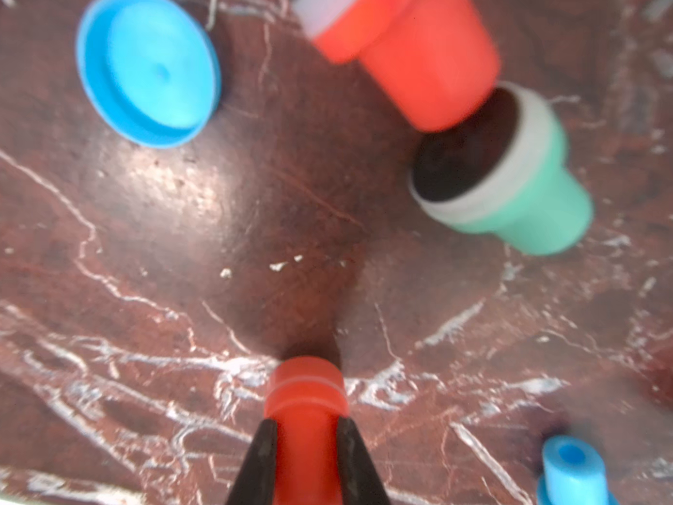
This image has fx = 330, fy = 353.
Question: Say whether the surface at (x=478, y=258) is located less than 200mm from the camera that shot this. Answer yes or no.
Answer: yes

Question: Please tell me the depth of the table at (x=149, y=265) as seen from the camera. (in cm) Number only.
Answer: 9

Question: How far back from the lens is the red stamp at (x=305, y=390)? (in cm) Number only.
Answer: 9

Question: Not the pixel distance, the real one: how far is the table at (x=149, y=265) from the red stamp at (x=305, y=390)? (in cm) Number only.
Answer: 6

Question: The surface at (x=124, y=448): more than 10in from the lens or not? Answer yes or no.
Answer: no

